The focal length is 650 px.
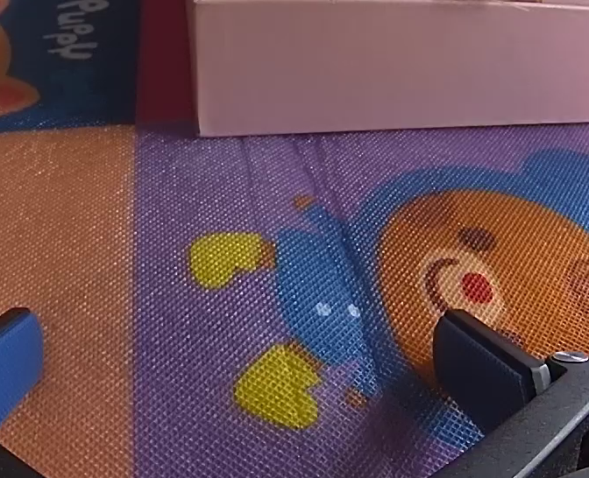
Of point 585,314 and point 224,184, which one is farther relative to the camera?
point 224,184

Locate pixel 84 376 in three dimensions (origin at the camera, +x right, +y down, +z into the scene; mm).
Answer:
(-49, 34, 149)

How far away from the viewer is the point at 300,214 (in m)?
0.195

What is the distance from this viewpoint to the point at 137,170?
8.08 inches

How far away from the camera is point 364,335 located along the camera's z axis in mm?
165

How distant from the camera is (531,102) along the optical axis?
0.229 m

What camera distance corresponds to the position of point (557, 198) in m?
0.210

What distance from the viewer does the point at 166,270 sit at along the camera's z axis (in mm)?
174

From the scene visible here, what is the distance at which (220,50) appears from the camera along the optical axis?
0.195 m

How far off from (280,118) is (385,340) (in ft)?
0.292

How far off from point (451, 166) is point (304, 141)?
0.051 m

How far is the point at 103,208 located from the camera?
191 mm

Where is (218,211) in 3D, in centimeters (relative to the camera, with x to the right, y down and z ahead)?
(-2.2, -0.8, 19.4)

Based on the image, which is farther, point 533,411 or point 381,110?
point 381,110

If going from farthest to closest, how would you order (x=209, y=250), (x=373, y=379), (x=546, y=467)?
(x=209, y=250) > (x=373, y=379) > (x=546, y=467)

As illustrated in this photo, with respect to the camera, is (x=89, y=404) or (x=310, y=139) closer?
(x=89, y=404)

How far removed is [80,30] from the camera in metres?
0.276

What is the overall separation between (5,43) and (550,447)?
10.72 inches

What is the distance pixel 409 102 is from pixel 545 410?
0.153 meters

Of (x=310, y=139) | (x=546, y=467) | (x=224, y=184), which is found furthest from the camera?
(x=310, y=139)

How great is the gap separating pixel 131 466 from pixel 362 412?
53 mm

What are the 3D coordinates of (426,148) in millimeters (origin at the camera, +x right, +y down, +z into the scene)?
(46, -31, 224)

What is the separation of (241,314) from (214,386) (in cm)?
2.3
